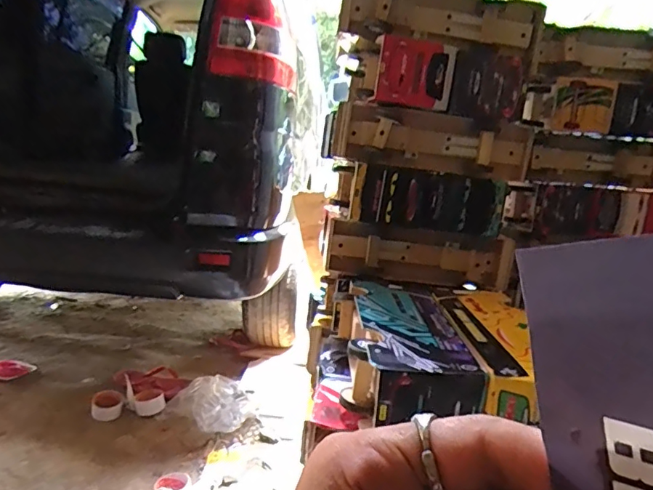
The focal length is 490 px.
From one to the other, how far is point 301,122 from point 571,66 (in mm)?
1734

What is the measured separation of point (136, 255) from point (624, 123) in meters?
1.135

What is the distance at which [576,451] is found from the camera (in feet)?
0.407

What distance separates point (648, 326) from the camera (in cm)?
11.7

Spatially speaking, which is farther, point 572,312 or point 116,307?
point 116,307

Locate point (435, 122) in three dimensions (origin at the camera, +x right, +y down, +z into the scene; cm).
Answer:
(19.1, -21.5, 86.5)

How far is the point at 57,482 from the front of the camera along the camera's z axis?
1.114 metres

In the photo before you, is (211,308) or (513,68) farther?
(211,308)

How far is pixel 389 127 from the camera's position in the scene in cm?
85.9

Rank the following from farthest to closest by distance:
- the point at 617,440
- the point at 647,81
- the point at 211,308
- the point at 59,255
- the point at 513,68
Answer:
the point at 211,308, the point at 59,255, the point at 647,81, the point at 513,68, the point at 617,440

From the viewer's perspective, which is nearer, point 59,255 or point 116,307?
point 59,255

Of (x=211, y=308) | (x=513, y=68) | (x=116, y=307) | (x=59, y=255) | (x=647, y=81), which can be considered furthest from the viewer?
(x=211, y=308)

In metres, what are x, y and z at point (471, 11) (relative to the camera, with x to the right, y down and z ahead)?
(0.254, -0.411, 0.869)

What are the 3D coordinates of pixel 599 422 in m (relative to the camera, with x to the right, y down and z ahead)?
(0.068, 0.044, 0.122)

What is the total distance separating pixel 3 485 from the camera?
1.080 m

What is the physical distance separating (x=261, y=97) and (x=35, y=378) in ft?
3.597

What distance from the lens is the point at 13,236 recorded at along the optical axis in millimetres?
1209

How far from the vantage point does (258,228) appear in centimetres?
138.6

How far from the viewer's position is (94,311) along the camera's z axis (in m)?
2.105

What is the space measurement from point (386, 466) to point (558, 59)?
3.401ft

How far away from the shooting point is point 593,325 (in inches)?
4.87

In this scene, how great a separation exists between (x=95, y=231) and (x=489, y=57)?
100.3 cm

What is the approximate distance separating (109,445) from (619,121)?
1.406m
